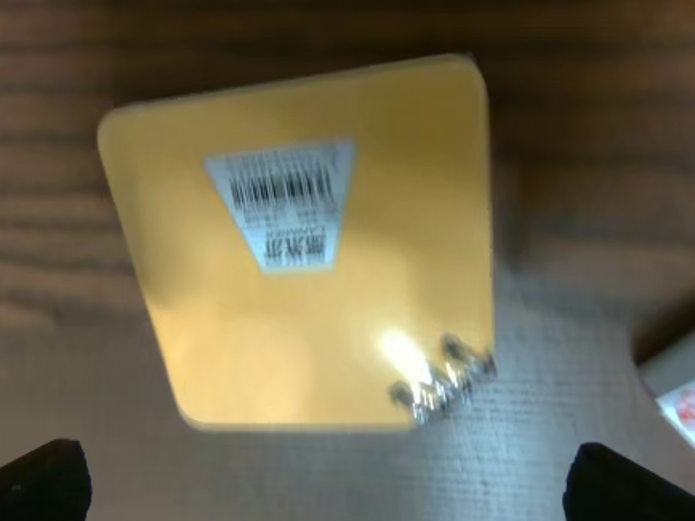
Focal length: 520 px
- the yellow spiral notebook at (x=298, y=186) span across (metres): 0.080
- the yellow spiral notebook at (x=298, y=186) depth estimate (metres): 0.106
